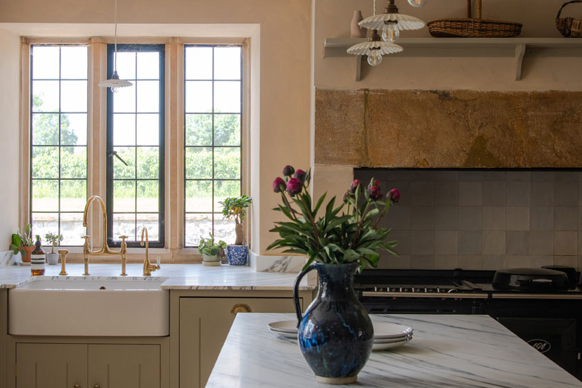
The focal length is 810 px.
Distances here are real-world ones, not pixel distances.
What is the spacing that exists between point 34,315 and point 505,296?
2.34 meters

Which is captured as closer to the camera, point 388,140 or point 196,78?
point 388,140

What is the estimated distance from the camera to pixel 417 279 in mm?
4484

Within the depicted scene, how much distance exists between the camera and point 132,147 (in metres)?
5.14

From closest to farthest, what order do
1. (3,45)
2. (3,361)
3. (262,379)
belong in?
(262,379) < (3,361) < (3,45)

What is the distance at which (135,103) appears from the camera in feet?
16.9

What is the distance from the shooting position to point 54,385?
403 cm

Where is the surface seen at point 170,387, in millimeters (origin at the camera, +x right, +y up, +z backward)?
(-608, -972, -4067)

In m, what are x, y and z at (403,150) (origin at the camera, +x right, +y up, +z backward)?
(0.58, 0.23, -4.23)

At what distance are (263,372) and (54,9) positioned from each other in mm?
3118

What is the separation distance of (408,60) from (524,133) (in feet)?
2.31

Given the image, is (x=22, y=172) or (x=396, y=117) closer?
(x=396, y=117)

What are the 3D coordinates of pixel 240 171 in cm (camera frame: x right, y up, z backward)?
(-32, 15, -514)

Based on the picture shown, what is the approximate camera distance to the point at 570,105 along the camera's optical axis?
166 inches

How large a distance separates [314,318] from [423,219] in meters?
2.57

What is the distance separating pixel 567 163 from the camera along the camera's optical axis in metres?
4.23

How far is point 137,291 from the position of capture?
13.3 ft

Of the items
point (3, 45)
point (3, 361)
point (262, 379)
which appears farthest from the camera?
point (3, 45)

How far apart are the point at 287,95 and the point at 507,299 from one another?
5.40 feet

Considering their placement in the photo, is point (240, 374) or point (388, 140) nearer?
point (240, 374)

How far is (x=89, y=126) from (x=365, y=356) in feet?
11.3

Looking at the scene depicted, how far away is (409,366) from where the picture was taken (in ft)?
7.80

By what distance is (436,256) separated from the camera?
4.60 meters
